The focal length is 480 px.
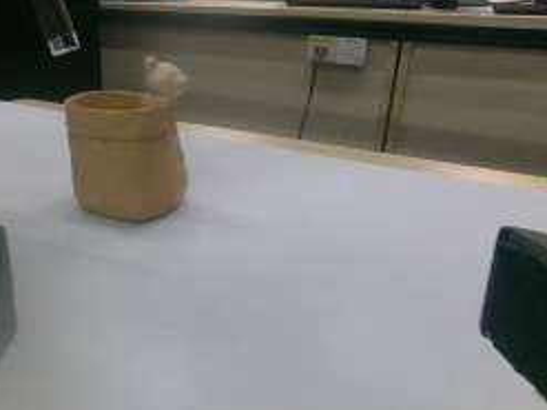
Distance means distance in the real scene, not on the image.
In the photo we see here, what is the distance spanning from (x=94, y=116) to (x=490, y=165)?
1.401 meters

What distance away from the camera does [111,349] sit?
0.213 m

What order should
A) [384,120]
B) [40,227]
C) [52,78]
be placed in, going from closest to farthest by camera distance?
[40,227] → [52,78] → [384,120]

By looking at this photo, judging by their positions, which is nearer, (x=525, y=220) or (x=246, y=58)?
(x=525, y=220)

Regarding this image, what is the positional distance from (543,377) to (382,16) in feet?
4.694

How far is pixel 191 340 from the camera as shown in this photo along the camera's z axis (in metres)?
0.223

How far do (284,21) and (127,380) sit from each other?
4.693 feet

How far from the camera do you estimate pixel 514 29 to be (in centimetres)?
133.2

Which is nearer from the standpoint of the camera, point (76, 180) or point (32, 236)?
point (32, 236)

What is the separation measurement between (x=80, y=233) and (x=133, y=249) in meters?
0.043

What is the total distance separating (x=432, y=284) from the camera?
282mm

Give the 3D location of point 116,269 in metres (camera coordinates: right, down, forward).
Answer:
(-0.092, 0.038, 0.271)

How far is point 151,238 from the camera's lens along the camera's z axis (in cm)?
30.7

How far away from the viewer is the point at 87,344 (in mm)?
213

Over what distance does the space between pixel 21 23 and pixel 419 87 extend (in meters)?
1.151

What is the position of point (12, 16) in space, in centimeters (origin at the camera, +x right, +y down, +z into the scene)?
(-71.7, -52.0, 123.7)

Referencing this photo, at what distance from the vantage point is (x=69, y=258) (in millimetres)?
278

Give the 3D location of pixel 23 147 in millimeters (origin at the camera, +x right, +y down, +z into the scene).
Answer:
(-250, -58, 452)

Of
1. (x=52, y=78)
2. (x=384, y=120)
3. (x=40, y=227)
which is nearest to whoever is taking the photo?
(x=40, y=227)

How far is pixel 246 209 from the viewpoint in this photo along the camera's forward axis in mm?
355

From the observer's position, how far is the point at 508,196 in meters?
0.403

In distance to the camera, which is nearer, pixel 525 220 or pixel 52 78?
pixel 525 220

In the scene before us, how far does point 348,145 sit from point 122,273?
1.368 meters
